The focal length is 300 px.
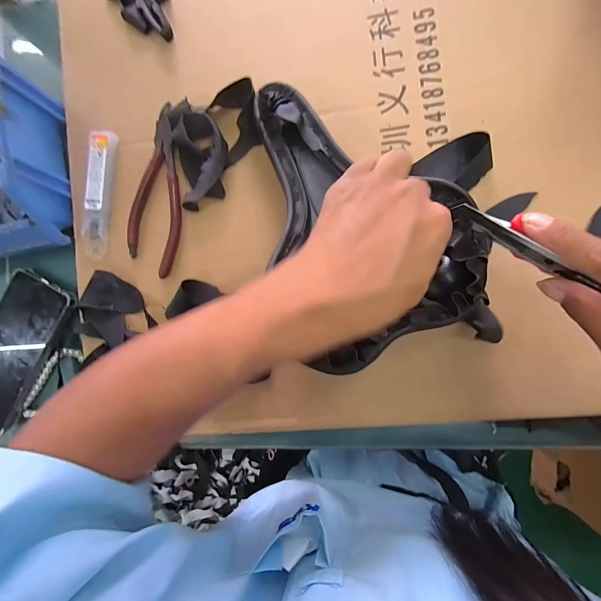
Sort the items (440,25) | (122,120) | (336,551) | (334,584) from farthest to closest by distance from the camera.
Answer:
(122,120) > (440,25) > (336,551) > (334,584)

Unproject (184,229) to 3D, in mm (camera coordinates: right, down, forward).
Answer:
(-117, -72, 301)

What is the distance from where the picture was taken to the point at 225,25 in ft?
1.008

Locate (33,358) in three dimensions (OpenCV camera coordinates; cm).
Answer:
(-28.0, 6.1, 31.5)

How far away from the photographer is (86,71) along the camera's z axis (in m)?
0.315

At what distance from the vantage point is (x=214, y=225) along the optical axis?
0.987 feet

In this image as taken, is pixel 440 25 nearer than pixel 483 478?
Yes

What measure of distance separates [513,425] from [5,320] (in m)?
0.524

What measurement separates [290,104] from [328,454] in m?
0.405

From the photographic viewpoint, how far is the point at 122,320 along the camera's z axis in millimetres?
300

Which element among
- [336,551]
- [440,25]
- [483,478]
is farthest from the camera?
[483,478]

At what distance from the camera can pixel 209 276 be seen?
0.300 meters

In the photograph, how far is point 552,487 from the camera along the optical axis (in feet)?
3.030

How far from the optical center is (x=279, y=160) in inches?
9.91

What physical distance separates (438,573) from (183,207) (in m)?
0.343

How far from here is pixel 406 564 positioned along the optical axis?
0.590ft

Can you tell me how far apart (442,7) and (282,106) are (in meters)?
0.186

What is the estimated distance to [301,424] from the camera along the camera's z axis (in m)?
0.284

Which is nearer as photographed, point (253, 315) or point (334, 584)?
point (253, 315)

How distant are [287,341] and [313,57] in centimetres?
29.9

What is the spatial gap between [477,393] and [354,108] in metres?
0.289

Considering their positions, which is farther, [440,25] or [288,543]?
[440,25]

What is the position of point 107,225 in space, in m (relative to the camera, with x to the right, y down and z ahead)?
(-0.197, -0.076, 0.305)
